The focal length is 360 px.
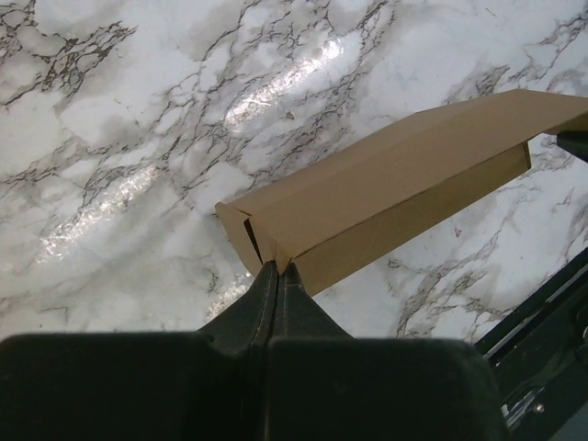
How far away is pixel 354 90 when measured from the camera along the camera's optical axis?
0.282 meters

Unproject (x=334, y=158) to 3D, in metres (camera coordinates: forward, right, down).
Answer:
(0.261, 0.028, -0.048)

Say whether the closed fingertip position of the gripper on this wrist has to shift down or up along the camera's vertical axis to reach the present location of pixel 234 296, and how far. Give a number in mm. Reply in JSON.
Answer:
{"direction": "down", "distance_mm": 36}

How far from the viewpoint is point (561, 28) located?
1.077ft

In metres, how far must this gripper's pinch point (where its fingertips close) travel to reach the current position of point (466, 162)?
0.095

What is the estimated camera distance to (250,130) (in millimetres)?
264

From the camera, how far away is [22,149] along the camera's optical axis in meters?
0.226

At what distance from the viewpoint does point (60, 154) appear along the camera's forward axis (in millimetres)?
232

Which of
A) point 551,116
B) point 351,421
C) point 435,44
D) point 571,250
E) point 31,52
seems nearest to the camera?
point 351,421

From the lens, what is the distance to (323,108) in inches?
10.89

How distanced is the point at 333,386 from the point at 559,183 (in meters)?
0.414

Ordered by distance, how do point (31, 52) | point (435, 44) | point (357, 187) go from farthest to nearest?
point (435, 44) > point (31, 52) > point (357, 187)

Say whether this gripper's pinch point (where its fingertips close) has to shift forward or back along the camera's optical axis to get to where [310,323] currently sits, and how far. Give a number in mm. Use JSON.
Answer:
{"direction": "back", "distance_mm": 66}

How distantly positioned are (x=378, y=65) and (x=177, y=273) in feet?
0.731

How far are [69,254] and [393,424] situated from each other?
267mm

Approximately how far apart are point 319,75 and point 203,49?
0.086 meters

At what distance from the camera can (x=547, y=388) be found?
0.378 m

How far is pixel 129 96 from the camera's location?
0.239 m

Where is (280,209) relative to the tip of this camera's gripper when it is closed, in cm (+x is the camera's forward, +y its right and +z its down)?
(0.5, 0.0, -2.6)

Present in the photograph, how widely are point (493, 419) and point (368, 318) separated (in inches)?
11.52

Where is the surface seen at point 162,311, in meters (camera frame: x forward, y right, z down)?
(0.263, -0.098, 0.064)

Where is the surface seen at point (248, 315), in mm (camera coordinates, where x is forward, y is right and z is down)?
(89, -12, 23)

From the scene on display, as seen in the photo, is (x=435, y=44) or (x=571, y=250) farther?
(x=571, y=250)

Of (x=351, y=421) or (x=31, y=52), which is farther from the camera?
(x=31, y=52)

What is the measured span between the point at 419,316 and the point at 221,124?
9.30 inches

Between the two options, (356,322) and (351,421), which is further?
(356,322)

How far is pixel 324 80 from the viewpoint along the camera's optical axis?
274 mm
